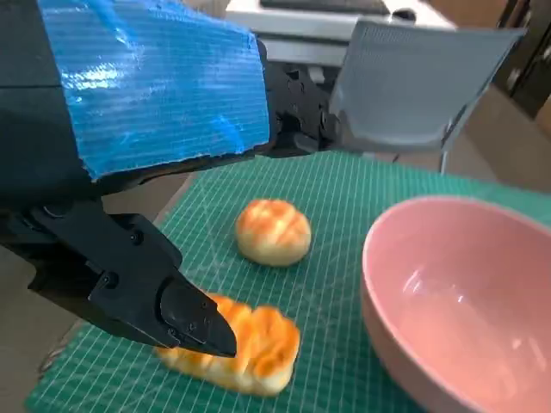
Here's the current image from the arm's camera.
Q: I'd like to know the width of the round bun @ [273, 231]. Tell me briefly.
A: In reality, the round bun @ [273, 231] is 7.7 cm wide.
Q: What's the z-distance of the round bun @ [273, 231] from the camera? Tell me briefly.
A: The depth of the round bun @ [273, 231] is 32.5 cm.
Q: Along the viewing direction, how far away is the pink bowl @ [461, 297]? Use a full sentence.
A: By my estimate, the pink bowl @ [461, 297] is 32.0 cm from the camera.
